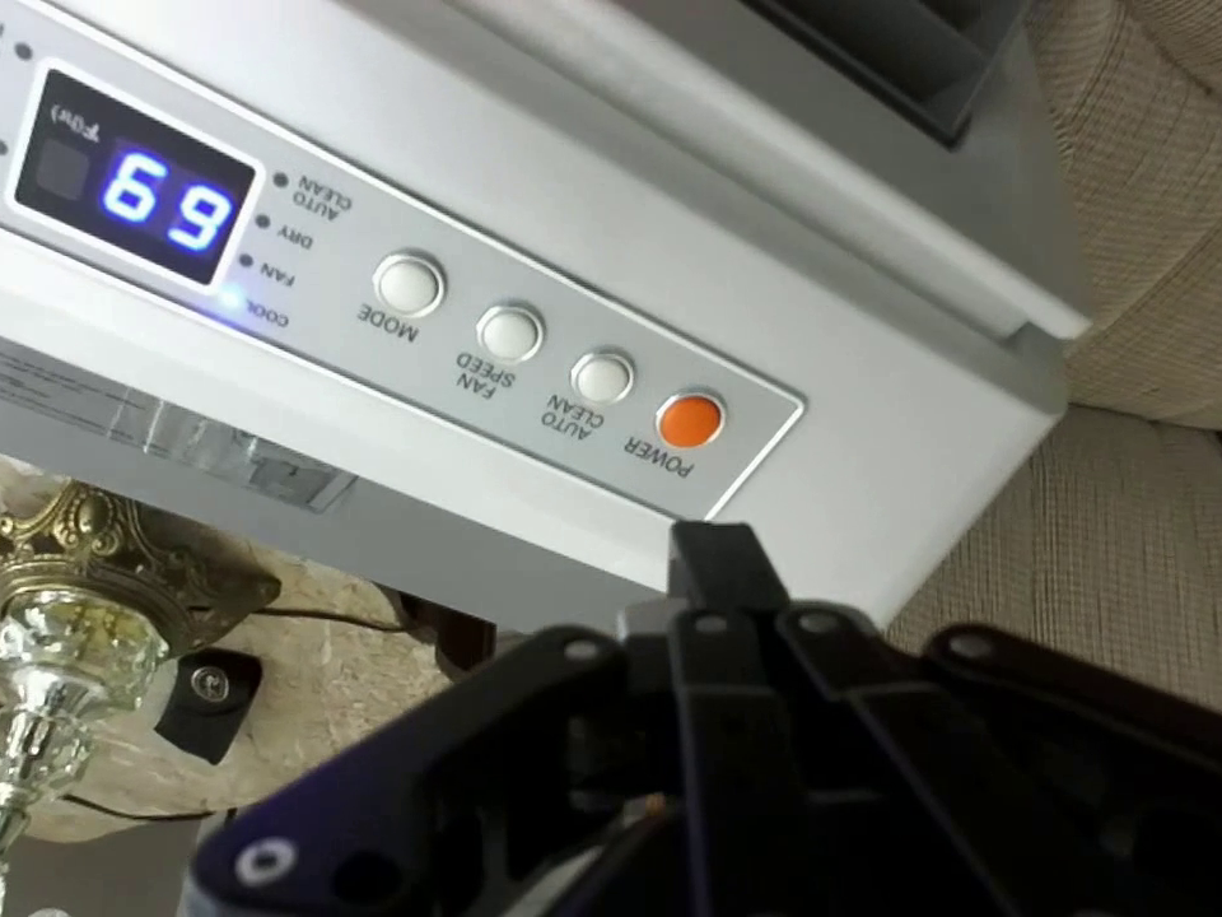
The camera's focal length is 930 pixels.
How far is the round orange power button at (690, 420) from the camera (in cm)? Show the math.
Real size ≈ 1.7 cm
Endpoints: (656, 420), (724, 420)
Size in the image = 724 − 656 = 68 px
Depth = focal length × real size ÷ size in the image = 930 × 1.7 ÷ 68 = 23.2 cm
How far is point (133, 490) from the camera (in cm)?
32.0
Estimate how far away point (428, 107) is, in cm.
18.3
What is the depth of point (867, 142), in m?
0.212
